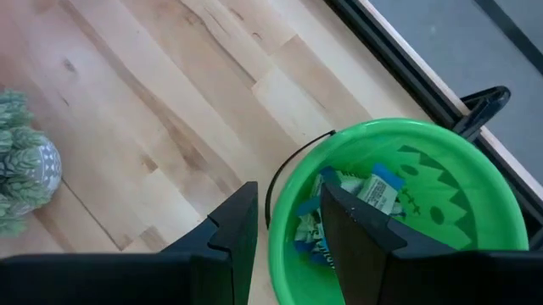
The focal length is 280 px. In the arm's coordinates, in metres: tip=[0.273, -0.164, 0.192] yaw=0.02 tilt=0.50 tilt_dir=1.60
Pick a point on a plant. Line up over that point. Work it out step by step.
Plant: pixel (21, 140)
Where the gripper would land: (287, 195)
Gap right in the image ≈ -0.211 m
Gap up in the image ≈ 0.041 m
Image right, in the arm's axes = (cos(yaw), sin(yaw)) = (cos(0.02), sin(0.02)) = (1.000, 0.020)
Image up, in the arm's axes = (-sin(yaw), cos(yaw)) = (-0.020, 1.000)
Move = gap right * image right + gap up * image up = -0.211 * (1.000, 0.020) + 0.041 * (-0.020, 1.000) = (-0.212, 0.037) m
Target = tip + move = (0.273, -0.164) + (-0.212, 0.037) = (0.061, -0.127) m
Distance to move = sqrt((-0.212)^2 + 0.037^2) = 0.215 m
Already lined up (within 0.02 m)? 0.215 >= 0.02, so no
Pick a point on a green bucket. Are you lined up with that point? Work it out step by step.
Green bucket: pixel (456, 198)
Where the gripper would land: (287, 195)
Gap right in the image ≈ 0.134 m
Gap up in the image ≈ -0.003 m
Image right, in the arm's axes = (cos(yaw), sin(yaw)) = (cos(0.02), sin(0.02)) = (1.000, 0.020)
Image up, in the arm's axes = (-sin(yaw), cos(yaw)) = (-0.020, 1.000)
Move = gap right * image right + gap up * image up = 0.134 * (1.000, 0.020) + (-0.003) * (-0.020, 1.000) = (0.134, 0.000) m
Target = tip + move = (0.273, -0.164) + (0.134, 0.000) = (0.407, -0.164) m
Distance to move = sqrt(0.134^2 + 0.000^2) = 0.134 m
Lined up (within 0.02 m)? 0.134 >= 0.02, so no
